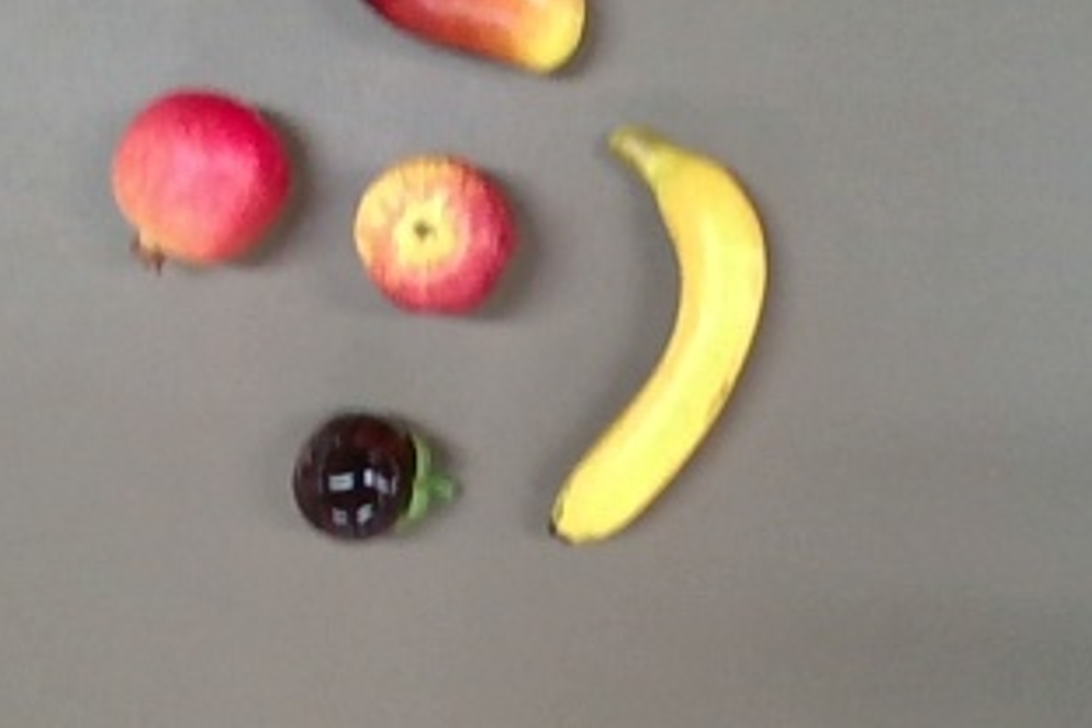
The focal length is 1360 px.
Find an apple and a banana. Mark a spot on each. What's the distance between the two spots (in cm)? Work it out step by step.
Apple: pixel (439, 232), depth: about 58.7 cm
Banana: pixel (642, 453), depth: about 60.3 cm
Offset in the image plane: about 13.1 cm
Depth offset = 60.3 - 58.7 = 1.6 cm
Straight-line distance = sqrt(offset in the image plane^2 + depth offset^2) = sqrt(13.1^2 + 1.6^2) = 13.2 cm
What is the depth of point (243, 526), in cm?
68.4
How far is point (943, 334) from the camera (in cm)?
61.6
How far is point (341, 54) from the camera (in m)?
0.648
